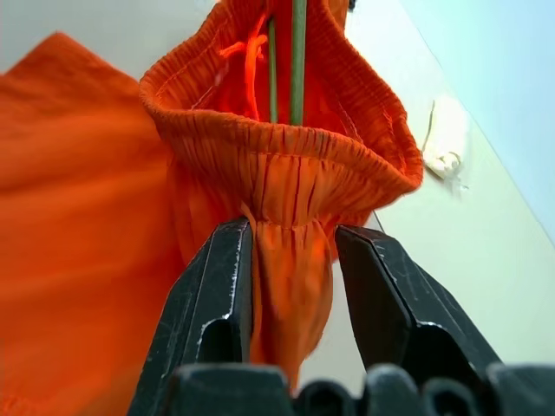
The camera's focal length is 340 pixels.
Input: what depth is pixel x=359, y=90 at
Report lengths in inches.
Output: 5.6 in
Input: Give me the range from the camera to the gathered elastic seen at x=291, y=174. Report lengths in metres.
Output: 0.095 m
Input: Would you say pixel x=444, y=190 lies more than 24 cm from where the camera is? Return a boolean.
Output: true
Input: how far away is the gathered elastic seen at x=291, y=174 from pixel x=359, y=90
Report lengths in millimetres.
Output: 70 mm
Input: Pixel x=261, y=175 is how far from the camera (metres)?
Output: 0.095 m
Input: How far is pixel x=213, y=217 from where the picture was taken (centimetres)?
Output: 12.1 cm
